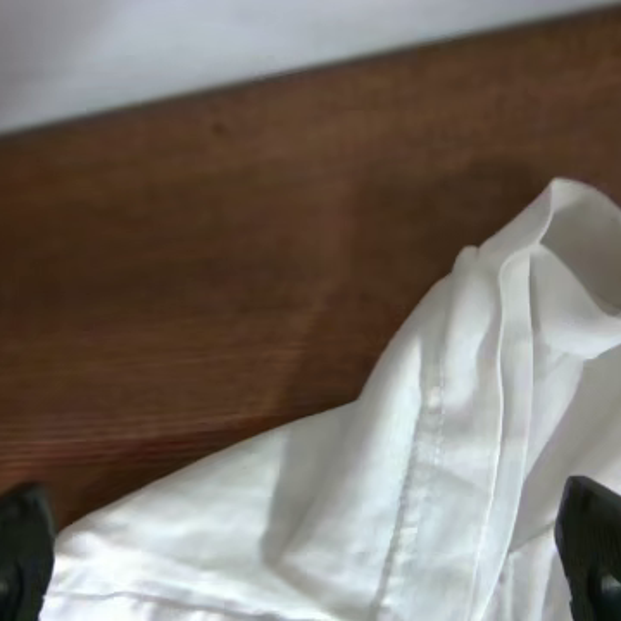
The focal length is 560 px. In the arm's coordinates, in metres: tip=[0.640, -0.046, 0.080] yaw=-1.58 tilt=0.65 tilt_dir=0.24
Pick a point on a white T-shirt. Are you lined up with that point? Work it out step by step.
White T-shirt: at (566, 356)
Going straight down, the gripper lands at: (345, 470)
Offset right in the picture ≈ 0.063 m
Offset up in the picture ≈ 0.033 m
Picture right, in the arm's axes = (cos(yaw), sin(yaw)) = (cos(-1.58), sin(-1.58)) = (-0.009, -1.000)
Picture up, in the arm's axes = (-sin(yaw), cos(yaw)) = (1.000, -0.009)
Move = offset right × picture right + offset up × picture up = 0.063 × (-0.009, -1.000) + 0.033 × (1.000, -0.009) = (0.032, -0.063) m
New position = tip + move = (0.640, -0.046) + (0.032, -0.063) = (0.672, -0.109) m
Distance to move = √(0.032² + (-0.063)²) = 0.071 m
Lined up (within 0.02 m)? 0.071 ≥ 0.02, so no
